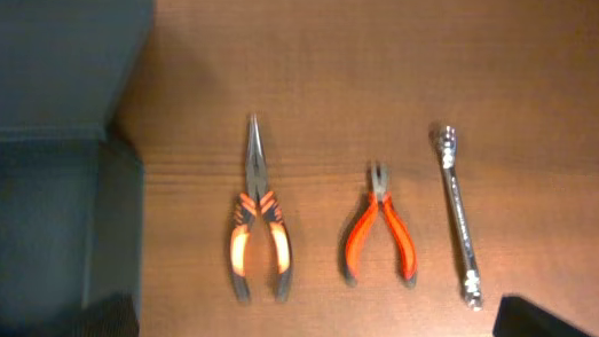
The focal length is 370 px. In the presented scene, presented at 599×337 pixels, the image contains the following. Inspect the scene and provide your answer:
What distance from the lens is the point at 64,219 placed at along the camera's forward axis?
0.345 meters

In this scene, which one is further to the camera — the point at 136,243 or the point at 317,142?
the point at 317,142

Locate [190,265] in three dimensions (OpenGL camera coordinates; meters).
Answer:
(-0.098, -0.088, -0.338)

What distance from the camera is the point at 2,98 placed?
317mm

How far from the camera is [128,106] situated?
14.71 inches

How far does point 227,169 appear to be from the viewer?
360mm

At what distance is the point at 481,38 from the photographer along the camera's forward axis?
1.316ft

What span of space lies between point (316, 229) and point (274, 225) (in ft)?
0.139

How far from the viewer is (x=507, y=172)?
14.35 inches

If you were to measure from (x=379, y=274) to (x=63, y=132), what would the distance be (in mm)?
285

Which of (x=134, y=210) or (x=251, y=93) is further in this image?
(x=251, y=93)

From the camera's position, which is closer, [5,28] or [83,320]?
[83,320]

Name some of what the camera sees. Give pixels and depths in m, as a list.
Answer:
- long-nose pliers [257, 180]: 0.344 m

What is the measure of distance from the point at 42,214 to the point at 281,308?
233mm

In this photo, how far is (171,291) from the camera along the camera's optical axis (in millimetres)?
332

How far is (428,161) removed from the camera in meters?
0.366

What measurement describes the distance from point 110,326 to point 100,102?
0.875ft

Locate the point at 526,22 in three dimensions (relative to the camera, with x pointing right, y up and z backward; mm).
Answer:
(255, 164, -408)
